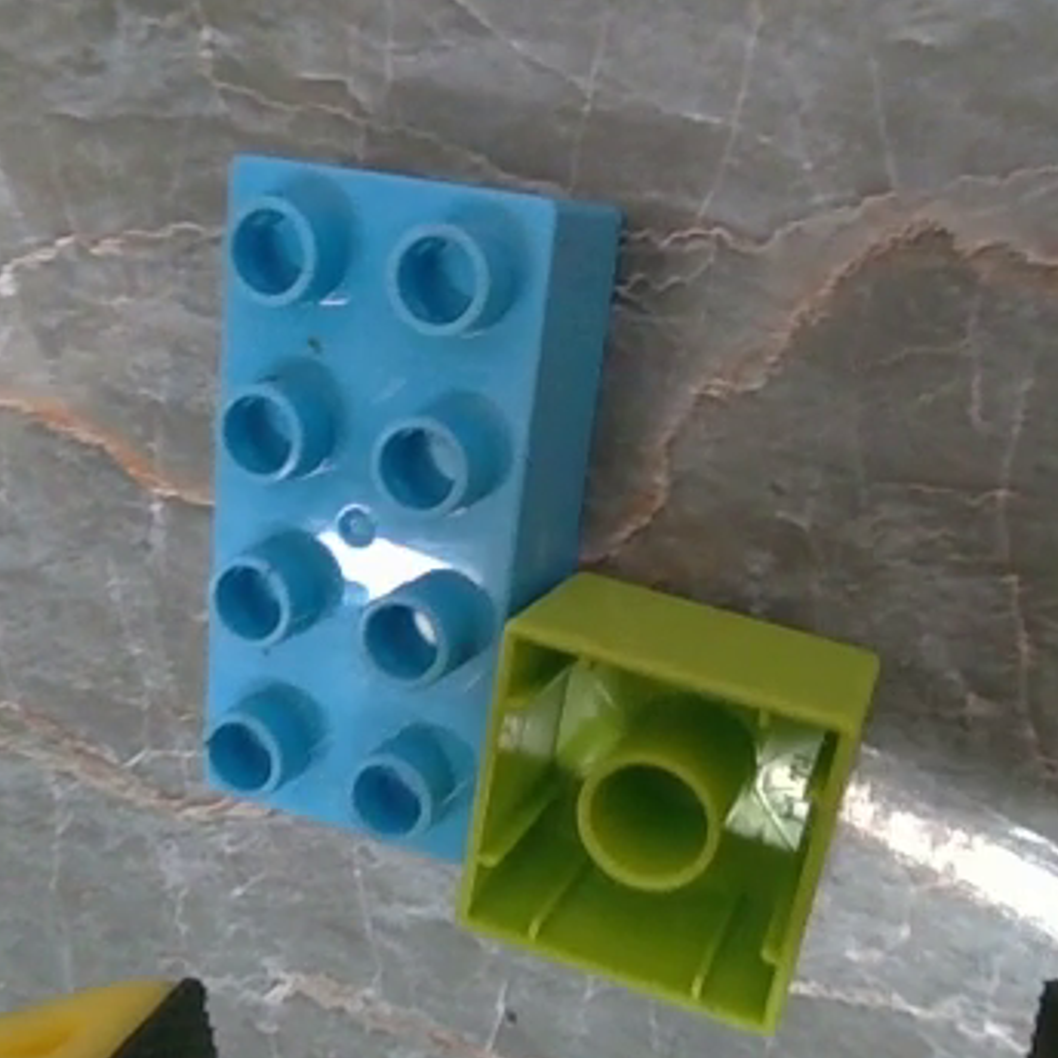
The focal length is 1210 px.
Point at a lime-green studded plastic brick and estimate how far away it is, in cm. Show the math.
Pixel: (675, 739)
Endpoints: (600, 973), (705, 606)
Size in the image = √((705 - 600)² + (973 - 606)²) = 382 px
Physical size ≈ 3.5 cm
Depth = focal length × physical size / size in the image = 1210 × 3.5 / 382 = 11.1 cm
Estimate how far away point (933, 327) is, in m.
0.111
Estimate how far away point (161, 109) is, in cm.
12.9
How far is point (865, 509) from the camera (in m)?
0.116
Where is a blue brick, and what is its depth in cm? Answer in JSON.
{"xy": [413, 324], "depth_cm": 10.0}
